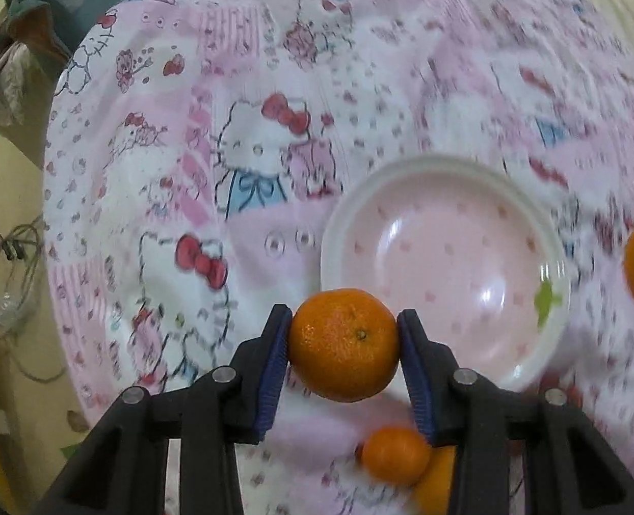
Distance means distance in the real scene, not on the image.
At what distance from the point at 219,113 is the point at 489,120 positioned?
0.28 metres

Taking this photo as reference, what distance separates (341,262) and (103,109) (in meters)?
0.30

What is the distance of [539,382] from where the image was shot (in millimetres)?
190

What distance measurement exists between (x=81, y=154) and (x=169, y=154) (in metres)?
0.12

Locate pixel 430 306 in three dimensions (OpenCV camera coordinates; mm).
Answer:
(84, 37, 221)

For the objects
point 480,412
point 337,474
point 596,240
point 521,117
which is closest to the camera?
point 480,412

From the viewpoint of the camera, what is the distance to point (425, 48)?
28.5cm

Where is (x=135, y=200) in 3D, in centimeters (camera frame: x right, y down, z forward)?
(-14.9, -4.3, 22.3)

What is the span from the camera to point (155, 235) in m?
0.21

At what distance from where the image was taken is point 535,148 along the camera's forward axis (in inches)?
9.94

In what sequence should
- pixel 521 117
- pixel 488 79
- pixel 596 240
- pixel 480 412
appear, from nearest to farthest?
pixel 480 412, pixel 596 240, pixel 521 117, pixel 488 79

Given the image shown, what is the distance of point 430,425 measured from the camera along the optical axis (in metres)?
0.07

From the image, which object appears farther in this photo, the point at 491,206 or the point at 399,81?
the point at 399,81

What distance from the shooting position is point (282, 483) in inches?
6.77

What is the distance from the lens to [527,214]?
22.4cm

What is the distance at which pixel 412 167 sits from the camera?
24.1cm

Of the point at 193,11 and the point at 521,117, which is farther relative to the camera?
the point at 193,11

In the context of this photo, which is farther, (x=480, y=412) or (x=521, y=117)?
(x=521, y=117)

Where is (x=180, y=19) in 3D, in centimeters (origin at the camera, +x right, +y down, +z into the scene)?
(-18.7, -30.1, 29.1)

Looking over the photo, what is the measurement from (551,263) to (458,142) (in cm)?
14.3

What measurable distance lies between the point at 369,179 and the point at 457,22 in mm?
319

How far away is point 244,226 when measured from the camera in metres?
0.23

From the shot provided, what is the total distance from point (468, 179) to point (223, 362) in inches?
9.37
